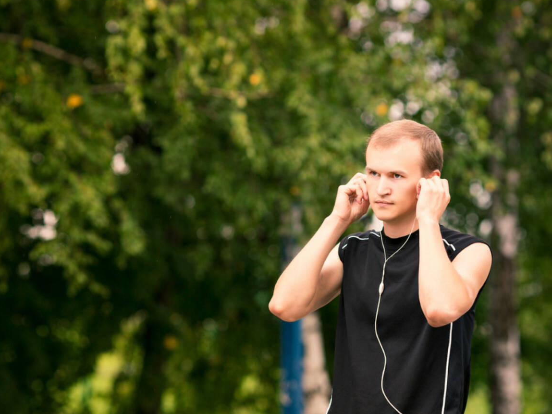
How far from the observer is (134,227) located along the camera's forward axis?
985cm

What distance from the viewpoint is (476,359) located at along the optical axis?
17912 mm

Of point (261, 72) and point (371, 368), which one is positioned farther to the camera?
point (261, 72)

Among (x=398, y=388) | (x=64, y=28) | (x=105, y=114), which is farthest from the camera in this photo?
(x=64, y=28)

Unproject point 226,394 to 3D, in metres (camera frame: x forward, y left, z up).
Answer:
(16.95, 0.59, -2.20)

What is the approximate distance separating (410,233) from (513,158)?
1025 centimetres

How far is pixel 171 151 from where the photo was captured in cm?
1060

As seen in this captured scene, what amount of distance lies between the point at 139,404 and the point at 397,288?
12.7 meters

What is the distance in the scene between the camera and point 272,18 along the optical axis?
11.1m

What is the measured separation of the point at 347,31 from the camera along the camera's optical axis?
1271 centimetres

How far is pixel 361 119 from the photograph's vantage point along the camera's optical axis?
36.4 feet

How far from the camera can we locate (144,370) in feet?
52.8

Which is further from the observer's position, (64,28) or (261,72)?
(64,28)

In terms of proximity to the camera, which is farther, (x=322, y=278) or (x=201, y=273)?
(x=201, y=273)

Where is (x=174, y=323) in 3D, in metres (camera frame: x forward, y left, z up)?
(15.67, 1.10, -1.27)

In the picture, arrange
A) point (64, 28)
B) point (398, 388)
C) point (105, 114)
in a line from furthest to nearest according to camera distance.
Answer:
point (64, 28), point (105, 114), point (398, 388)

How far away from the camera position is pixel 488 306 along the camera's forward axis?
1612 centimetres

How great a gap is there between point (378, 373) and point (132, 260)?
10373mm

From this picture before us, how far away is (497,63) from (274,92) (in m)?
3.69

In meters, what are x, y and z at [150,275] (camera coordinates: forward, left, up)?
(14.27, 1.24, -0.68)

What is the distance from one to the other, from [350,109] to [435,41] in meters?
0.87

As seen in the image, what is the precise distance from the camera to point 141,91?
9.42 metres

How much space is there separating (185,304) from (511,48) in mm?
4408
